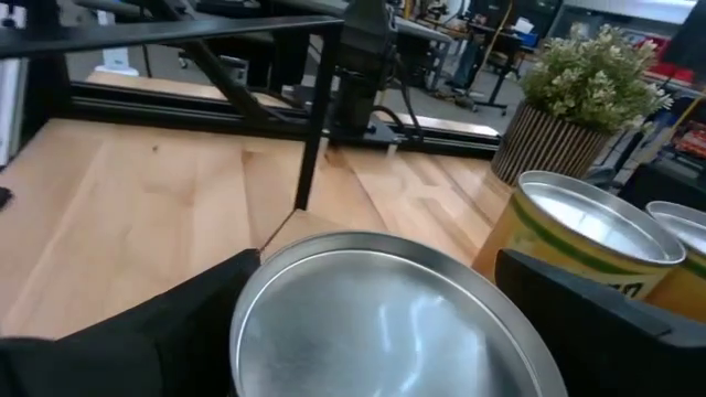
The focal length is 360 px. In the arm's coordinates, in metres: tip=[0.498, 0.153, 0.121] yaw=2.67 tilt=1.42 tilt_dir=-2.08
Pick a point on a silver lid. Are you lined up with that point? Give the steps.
Silver lid: at (382, 320)
Spot straight below the gripper: (384, 260)
Error right in the picture: about -0.002 m
Error up in the picture: about -0.021 m
Picture right, in the arm's axes = (cos(yaw), sin(yaw)) = (cos(2.67), sin(2.67)) = (-0.891, 0.454)
Picture up, in the arm's axes = (-sin(yaw), cos(yaw)) = (-0.454, -0.891)
Move = error right * picture right + error up * picture up = -0.002 * (-0.891, 0.454) + (-0.021) * (-0.454, -0.891) = (0.011, 0.018) m
Target = tip + move = (0.498, 0.153) + (0.011, 0.018) = (0.509, 0.171) m
Length of the move = sqrt(0.011^2 + 0.018^2) = 0.021 m
Lined up (within 0.02 m)? 0.021 >= 0.02, so no
